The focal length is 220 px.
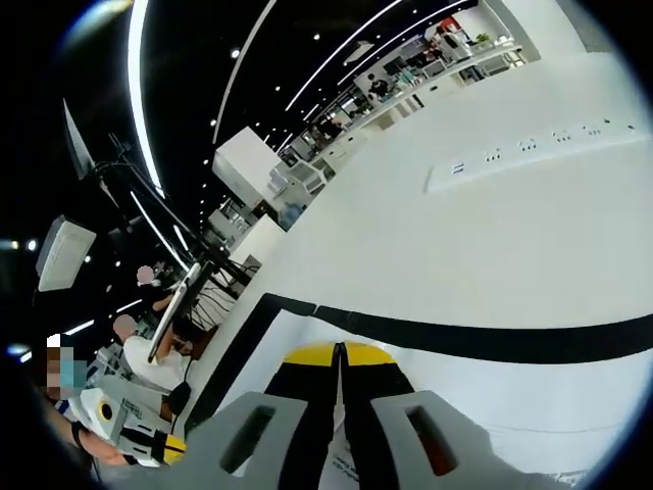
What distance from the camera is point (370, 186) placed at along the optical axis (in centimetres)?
35.7

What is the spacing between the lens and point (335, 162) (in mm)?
2653

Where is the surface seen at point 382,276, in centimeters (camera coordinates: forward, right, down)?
(17.1, 3.7, 2.1)

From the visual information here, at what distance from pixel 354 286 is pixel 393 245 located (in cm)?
5.1

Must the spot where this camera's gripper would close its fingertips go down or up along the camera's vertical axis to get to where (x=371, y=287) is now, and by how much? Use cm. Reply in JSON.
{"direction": "up", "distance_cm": 3.2}

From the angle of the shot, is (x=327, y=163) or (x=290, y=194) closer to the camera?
(x=327, y=163)

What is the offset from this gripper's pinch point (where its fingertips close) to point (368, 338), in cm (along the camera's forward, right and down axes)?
(0.8, 1.8, -0.3)

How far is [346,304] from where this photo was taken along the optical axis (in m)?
0.18

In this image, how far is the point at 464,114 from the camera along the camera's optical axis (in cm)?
29.1

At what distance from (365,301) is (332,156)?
2740 mm

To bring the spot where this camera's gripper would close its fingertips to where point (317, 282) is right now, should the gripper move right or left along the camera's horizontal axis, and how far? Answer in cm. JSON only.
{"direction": "left", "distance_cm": 2.5}

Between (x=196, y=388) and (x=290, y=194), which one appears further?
(x=290, y=194)

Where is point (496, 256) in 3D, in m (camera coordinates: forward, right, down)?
(0.102, 0.095, 0.004)

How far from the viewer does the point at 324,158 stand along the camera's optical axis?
271.3cm

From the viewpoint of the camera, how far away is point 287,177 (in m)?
3.49

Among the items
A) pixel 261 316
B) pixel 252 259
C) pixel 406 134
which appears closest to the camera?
pixel 261 316

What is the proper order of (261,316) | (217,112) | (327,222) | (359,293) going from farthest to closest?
1. (217,112)
2. (327,222)
3. (261,316)
4. (359,293)

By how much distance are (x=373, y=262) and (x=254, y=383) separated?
0.566 ft

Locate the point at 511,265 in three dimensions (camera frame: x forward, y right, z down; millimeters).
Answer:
(90, 97, 9)

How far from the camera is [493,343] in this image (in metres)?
0.07

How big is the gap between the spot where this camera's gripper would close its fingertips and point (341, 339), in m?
0.03

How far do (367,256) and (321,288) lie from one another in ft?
0.20

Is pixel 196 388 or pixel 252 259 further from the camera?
pixel 252 259

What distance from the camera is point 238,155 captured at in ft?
12.73

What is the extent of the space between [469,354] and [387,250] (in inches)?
4.90

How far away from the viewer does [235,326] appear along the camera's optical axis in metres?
0.36

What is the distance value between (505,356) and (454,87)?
83.49 inches
